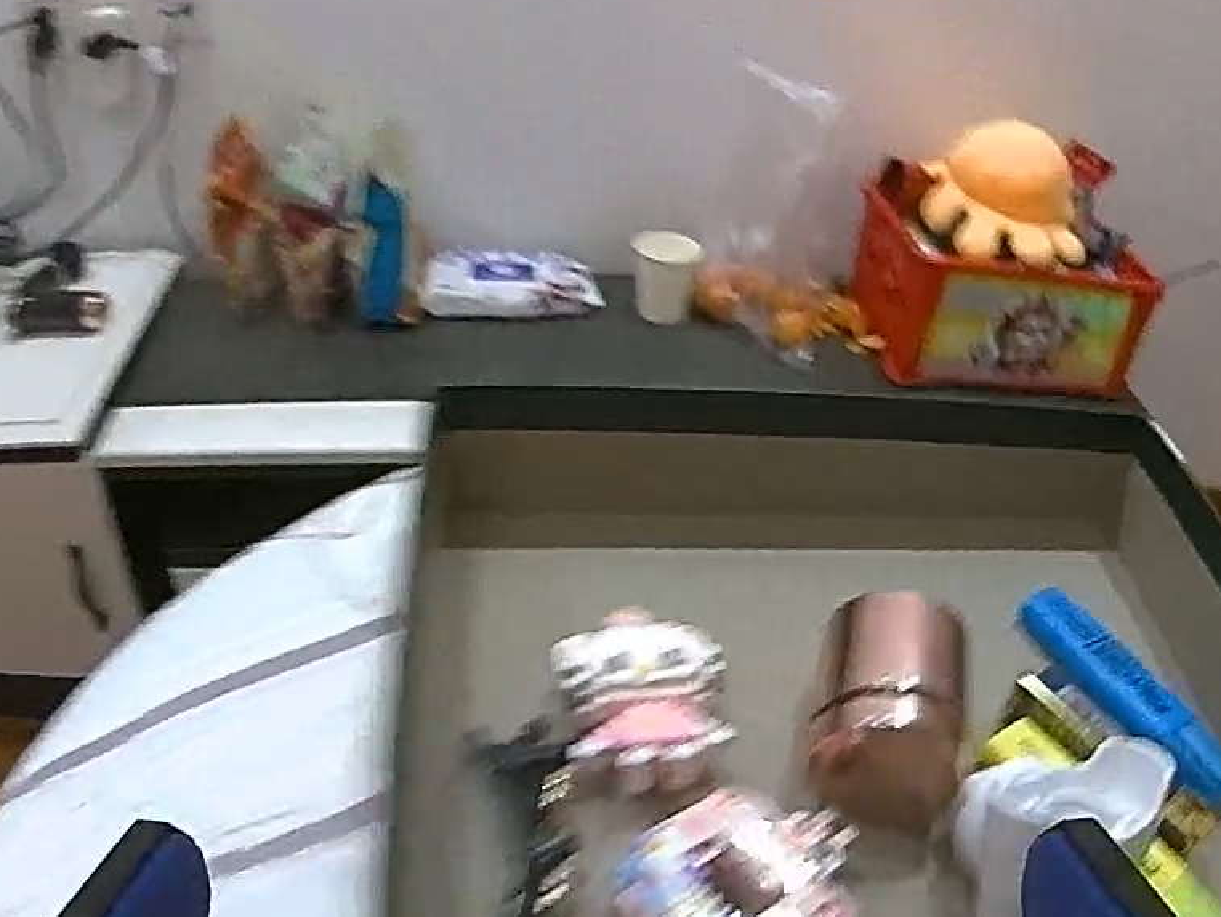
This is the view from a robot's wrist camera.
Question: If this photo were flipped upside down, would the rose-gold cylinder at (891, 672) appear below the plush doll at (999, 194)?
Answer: no

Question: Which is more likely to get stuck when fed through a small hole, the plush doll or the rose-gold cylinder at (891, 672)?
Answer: the plush doll

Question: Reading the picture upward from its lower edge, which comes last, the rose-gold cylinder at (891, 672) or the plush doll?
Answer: the plush doll

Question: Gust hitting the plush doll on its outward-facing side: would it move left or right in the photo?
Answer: left

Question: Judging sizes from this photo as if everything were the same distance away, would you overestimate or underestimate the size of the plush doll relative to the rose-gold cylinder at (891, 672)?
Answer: underestimate

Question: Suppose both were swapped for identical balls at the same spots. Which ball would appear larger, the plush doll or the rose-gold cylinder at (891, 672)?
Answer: the rose-gold cylinder

